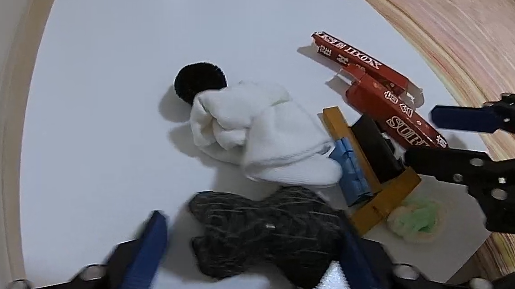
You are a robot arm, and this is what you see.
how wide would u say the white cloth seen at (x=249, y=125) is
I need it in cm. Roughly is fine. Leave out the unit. 7
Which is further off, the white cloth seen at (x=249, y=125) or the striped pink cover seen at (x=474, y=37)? striped pink cover
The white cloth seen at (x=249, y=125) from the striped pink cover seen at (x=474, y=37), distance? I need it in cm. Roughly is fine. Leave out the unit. 77
